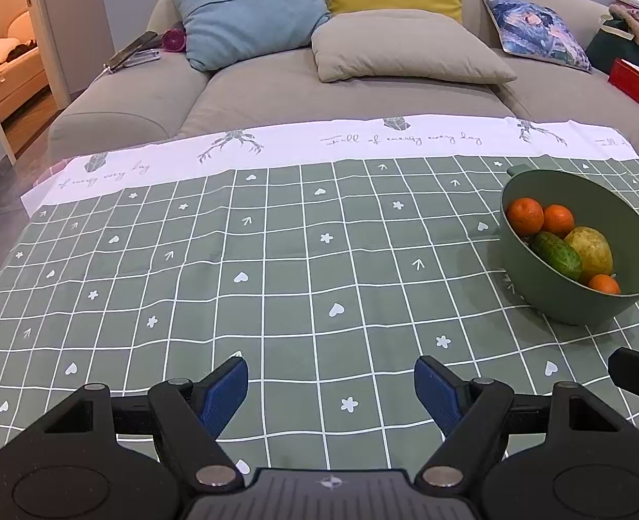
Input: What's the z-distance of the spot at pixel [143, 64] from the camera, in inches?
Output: 33.6 inches
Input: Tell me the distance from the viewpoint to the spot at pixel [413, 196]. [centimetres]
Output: 48.6 centimetres
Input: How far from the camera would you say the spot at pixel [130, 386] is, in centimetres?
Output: 31.6 centimetres
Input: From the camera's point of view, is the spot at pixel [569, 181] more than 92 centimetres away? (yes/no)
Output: no
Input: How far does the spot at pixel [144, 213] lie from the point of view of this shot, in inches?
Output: 19.7 inches
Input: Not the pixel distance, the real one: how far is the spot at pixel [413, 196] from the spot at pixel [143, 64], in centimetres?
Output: 82.2 centimetres
